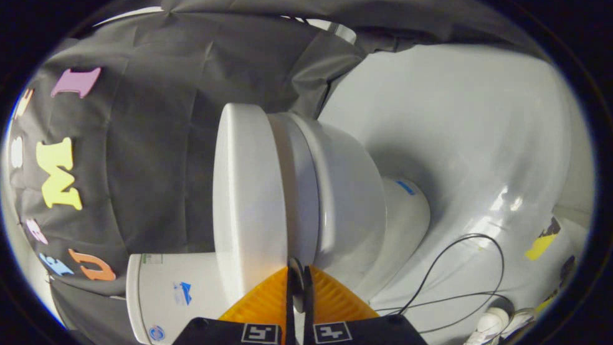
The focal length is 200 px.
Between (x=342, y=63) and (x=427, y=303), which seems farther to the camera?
(x=342, y=63)

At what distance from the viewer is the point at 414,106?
501 mm

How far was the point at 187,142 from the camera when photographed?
826 millimetres

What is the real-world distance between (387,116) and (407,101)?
0.097 metres

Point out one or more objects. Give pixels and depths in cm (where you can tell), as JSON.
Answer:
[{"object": "black cloth wall", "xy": [157, 148], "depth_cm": 73.8}, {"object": "white shoe", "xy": [484, 329]}, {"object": "seat", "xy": [298, 174]}, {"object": "white toilet lid", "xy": [245, 198]}, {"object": "glossy white floor", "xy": [456, 148], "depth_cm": 37.8}, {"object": "cistern", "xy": [170, 298], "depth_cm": 30.6}]

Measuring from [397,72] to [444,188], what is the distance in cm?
47.4

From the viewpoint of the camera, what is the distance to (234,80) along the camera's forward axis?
827 mm

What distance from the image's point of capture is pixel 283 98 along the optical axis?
978 millimetres

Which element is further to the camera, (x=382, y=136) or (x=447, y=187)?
(x=382, y=136)

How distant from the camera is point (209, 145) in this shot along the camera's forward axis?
2.939ft

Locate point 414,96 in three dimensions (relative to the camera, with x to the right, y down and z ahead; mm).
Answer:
(325, -269, 501)

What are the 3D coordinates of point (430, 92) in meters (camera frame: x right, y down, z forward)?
(0.354, -0.272, 0.447)

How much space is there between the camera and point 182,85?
0.719 m

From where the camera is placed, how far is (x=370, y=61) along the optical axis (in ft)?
2.271

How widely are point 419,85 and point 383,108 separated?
0.168 meters

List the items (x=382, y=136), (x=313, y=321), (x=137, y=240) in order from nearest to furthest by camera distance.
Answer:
(x=313, y=321) < (x=382, y=136) < (x=137, y=240)

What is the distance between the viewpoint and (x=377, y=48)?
609 millimetres

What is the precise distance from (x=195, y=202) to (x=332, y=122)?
2.679ft
